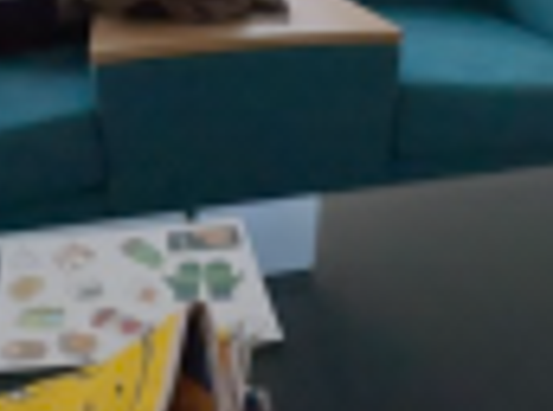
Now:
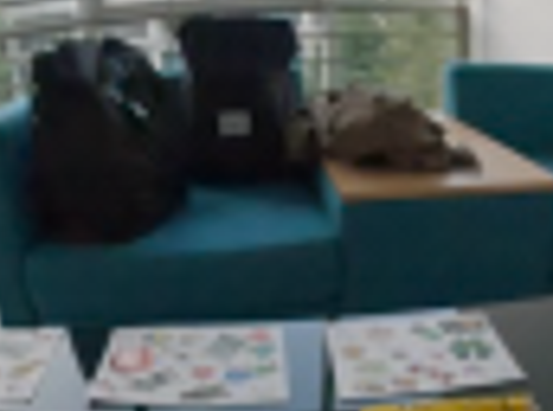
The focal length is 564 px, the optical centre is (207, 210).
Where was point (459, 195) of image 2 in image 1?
[257, 48]
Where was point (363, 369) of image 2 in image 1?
[27, 319]
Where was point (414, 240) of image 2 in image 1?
[195, 109]
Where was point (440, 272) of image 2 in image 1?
[235, 149]
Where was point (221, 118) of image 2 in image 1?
out of view
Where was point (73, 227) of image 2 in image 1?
out of view
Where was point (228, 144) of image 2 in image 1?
out of view
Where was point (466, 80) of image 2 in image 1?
out of view
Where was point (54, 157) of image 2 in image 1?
out of view
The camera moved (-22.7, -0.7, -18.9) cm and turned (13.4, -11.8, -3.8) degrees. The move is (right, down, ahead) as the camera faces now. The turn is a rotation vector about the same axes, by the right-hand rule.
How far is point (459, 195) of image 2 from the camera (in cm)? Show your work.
In image 1: (257, 48)
Lens distortion: too large to triangulate
Depth ~ 94.4 cm
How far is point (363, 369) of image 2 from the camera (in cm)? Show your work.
In image 1: (27, 319)
Lens distortion: too large to triangulate
Depth ~ 57.7 cm
